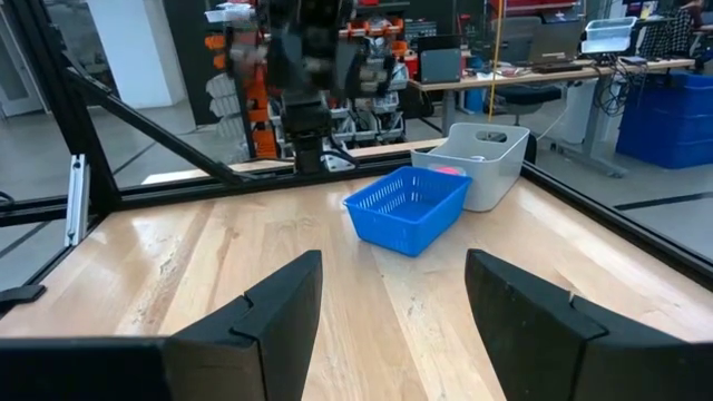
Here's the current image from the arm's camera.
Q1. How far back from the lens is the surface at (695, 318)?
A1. ~313 millimetres

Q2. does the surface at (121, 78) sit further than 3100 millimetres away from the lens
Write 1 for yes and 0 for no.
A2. 1

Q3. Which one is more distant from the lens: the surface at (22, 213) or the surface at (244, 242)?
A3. The surface at (22, 213)

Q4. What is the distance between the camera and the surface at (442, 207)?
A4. ~438 millimetres

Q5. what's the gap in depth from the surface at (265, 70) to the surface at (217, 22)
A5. ~1988 millimetres

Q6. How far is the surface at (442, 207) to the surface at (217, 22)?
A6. ~2493 millimetres

